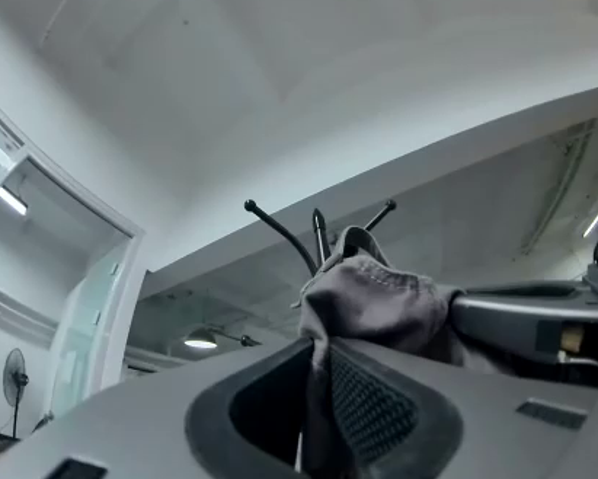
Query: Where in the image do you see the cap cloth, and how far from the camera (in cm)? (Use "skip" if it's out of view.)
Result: <371, 300>, 11 centimetres
